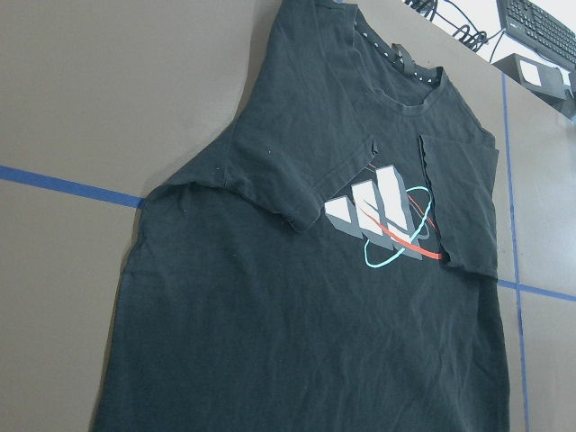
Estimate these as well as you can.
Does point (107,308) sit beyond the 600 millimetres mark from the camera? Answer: no
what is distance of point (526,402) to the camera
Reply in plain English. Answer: Point (526,402) sits about 630 millimetres away.
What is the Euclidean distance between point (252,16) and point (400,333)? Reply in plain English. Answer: It's about 402 millimetres.
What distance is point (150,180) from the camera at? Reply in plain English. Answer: About 366 millimetres.
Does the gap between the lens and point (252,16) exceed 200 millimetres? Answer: yes
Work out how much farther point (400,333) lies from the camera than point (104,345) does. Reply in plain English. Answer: Depth difference is 174 millimetres.
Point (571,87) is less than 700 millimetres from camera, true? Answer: no
